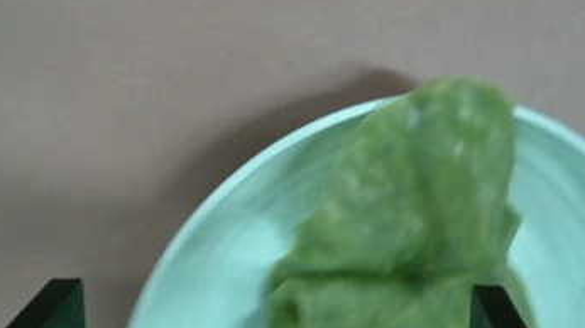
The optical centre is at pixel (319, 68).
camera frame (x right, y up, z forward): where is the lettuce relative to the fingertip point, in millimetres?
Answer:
(37, 15, 30)
